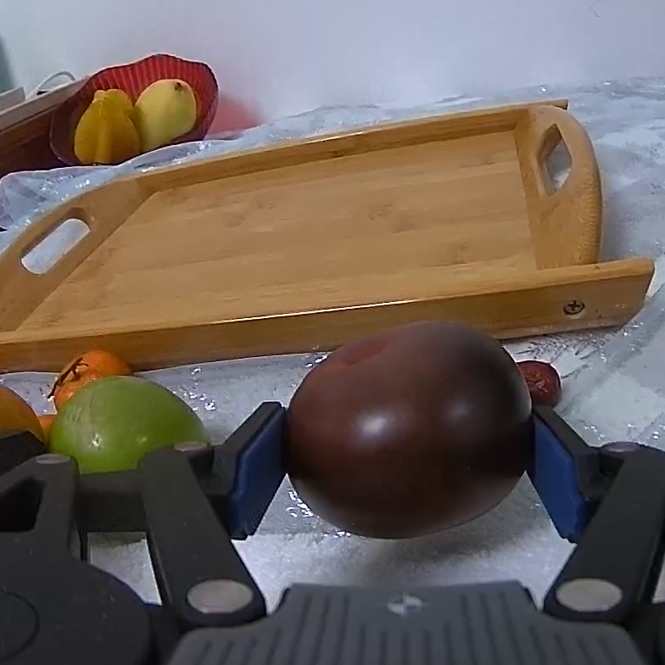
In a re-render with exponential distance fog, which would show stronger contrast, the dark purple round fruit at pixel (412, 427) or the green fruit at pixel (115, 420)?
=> The dark purple round fruit
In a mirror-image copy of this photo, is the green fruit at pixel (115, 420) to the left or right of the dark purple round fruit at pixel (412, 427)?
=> Right
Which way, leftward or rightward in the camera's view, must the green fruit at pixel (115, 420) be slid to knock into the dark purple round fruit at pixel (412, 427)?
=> Rightward
